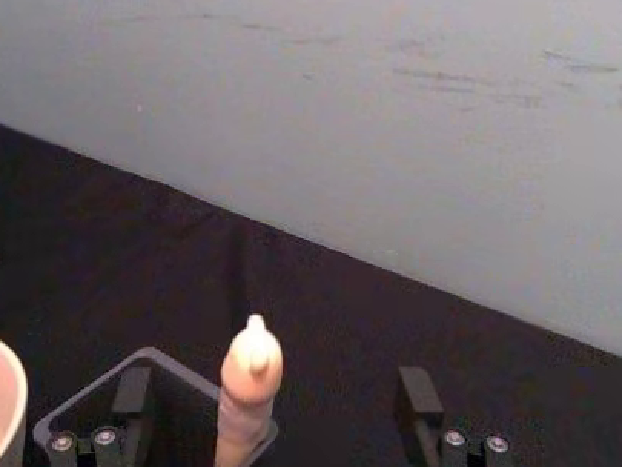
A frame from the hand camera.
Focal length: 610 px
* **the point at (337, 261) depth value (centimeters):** 49.6
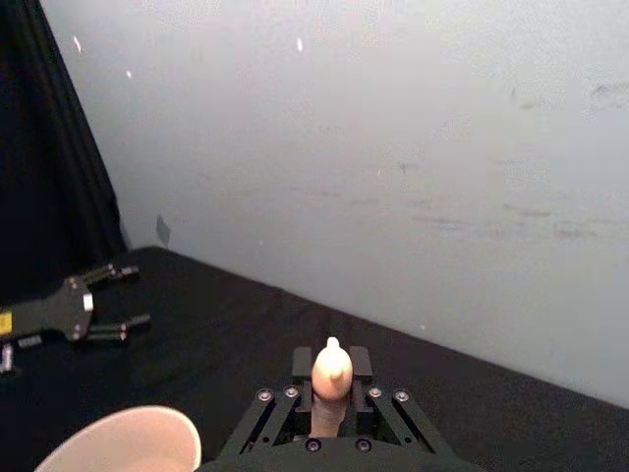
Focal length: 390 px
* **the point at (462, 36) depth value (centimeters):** 33.7
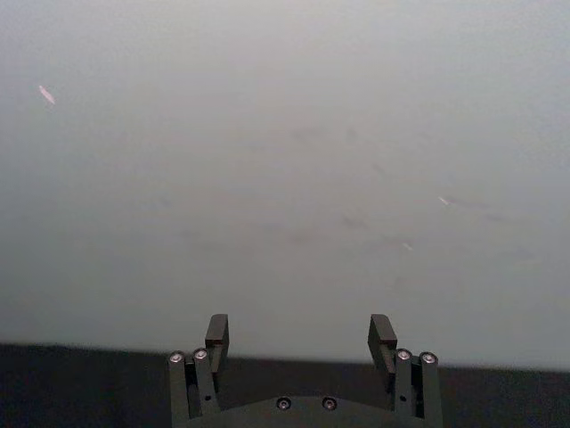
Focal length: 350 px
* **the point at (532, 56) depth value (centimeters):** 31.0
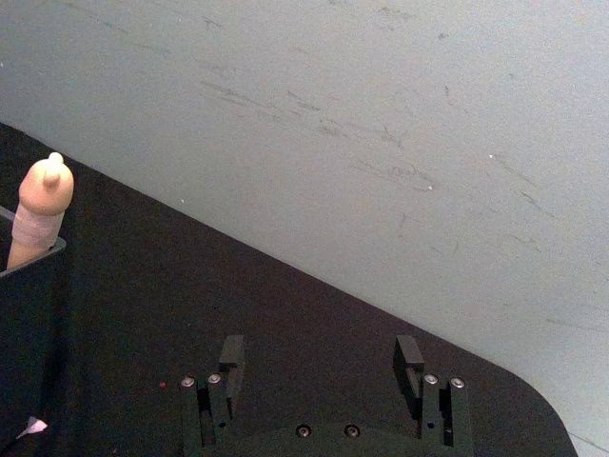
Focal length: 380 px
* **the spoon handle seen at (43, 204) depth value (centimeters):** 14.0
